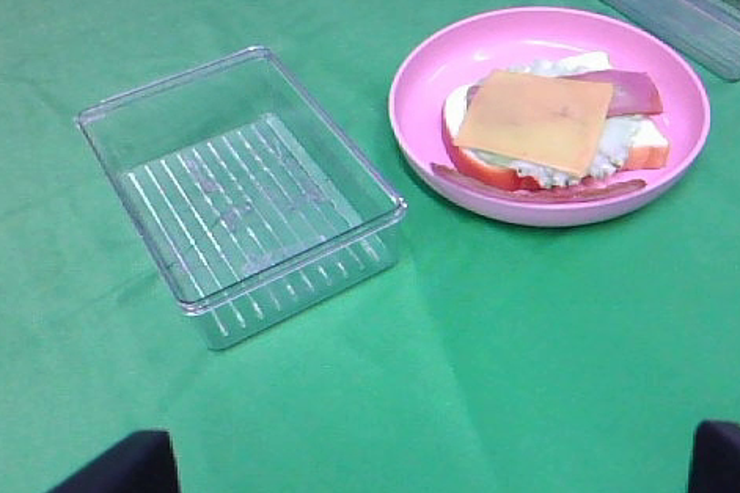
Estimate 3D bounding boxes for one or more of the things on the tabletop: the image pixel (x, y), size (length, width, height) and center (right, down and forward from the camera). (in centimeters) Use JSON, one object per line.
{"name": "clear plastic container", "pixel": [253, 208], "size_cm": [18.9, 13.2, 4.8], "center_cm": [-7.7, -3.7, 48.7]}

